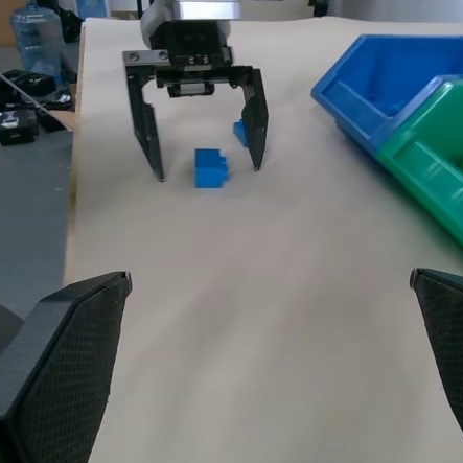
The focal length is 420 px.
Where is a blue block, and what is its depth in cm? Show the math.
Position in the image: (211, 169)
Edge pixels: (211, 149), (211, 187)
Size in the image = 187 - 149 = 38 px
Physical size ~ 2.8 cm
Depth = focal length * physical size / size in the image = 420 * 2.8 / 38 = 30.9 cm
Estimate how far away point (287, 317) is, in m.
0.21
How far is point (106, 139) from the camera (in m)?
0.34
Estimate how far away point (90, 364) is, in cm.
7.6
